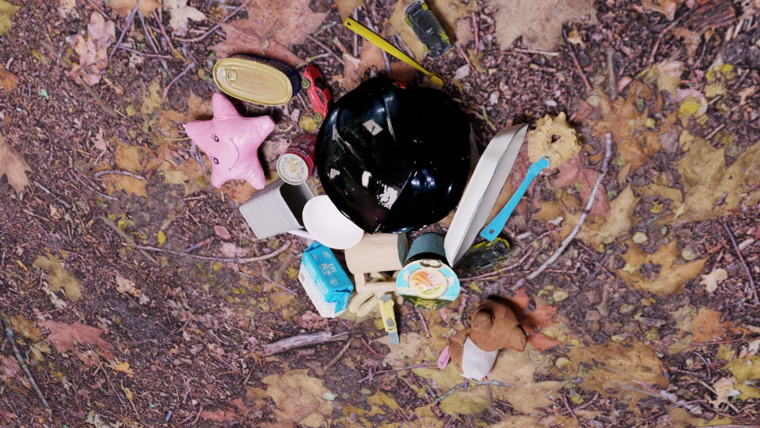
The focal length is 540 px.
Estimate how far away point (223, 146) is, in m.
0.985
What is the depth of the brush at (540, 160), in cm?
91.1
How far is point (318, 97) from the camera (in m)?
0.921
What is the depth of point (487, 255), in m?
0.996
